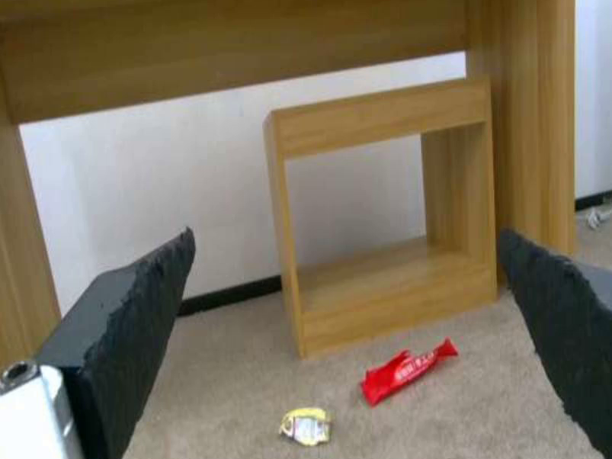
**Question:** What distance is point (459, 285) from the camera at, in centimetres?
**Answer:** 100.1 centimetres

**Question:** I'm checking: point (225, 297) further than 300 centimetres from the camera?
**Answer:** nope

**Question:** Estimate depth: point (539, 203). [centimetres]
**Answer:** 92.7 centimetres

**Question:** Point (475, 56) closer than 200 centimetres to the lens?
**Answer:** yep

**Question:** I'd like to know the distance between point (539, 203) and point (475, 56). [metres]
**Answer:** 0.404 metres

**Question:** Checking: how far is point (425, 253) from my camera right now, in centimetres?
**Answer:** 120.3 centimetres

